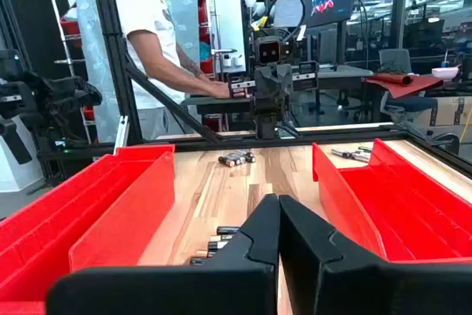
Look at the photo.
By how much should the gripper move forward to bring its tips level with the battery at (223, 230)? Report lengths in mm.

239

